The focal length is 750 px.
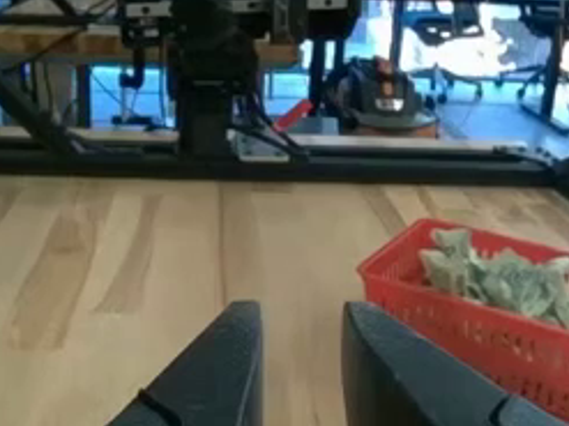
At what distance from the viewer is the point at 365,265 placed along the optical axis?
44.6 cm

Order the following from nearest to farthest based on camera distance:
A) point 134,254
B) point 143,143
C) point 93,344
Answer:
point 93,344, point 134,254, point 143,143

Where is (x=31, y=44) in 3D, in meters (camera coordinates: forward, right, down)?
(1.677, -0.577, -0.382)

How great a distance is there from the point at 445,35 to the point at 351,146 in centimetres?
379.7

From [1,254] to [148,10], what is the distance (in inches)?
8.57

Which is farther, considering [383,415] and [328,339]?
[328,339]

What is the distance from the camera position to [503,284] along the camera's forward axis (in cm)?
43.9

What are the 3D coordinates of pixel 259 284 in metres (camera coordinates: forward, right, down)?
(0.540, -0.019, 0.051)

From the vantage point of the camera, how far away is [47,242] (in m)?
0.588

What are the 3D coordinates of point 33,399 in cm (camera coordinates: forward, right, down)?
(39.2, -13.4, 9.9)

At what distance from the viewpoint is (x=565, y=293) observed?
1.406 feet

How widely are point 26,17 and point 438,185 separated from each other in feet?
4.498

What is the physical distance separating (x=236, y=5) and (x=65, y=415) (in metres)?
0.339

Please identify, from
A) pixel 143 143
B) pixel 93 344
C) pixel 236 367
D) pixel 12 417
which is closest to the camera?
pixel 236 367

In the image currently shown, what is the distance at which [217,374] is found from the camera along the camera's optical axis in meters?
0.080

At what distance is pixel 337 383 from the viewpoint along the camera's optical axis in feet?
1.400

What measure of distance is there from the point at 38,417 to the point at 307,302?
0.206 m

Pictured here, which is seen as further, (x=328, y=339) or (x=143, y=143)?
(x=143, y=143)

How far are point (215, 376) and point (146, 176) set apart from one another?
68.8 cm

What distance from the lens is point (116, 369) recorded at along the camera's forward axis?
1.391 feet

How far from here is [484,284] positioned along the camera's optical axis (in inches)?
17.40

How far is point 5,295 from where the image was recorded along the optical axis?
0.500 metres
